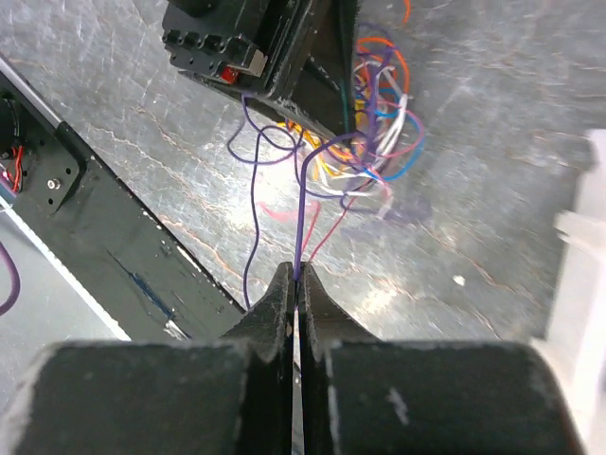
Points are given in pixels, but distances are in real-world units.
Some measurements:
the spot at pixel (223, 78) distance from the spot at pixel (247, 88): 12 mm
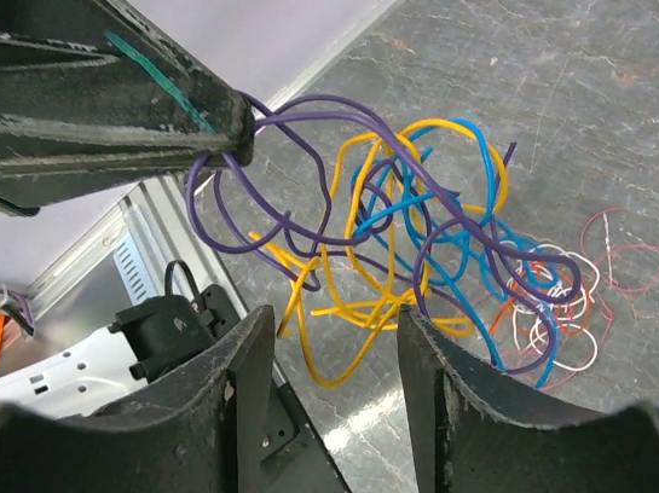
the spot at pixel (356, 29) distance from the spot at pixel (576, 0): 246 mm
